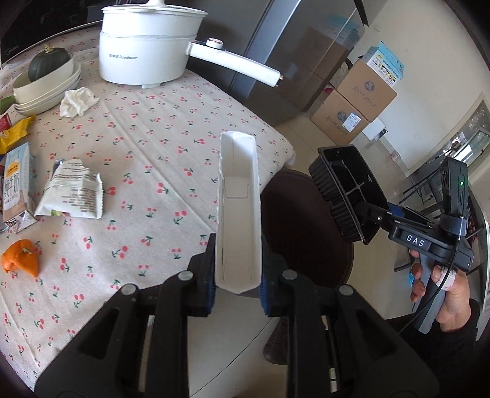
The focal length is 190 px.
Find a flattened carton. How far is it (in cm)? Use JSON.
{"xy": [237, 208], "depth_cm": 10.3}
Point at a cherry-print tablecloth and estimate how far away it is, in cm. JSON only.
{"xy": [159, 152], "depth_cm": 24.0}
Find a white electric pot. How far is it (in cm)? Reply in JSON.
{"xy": [146, 43], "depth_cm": 22.3}
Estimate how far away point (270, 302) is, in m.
0.067
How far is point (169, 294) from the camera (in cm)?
6.3
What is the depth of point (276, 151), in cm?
33.0
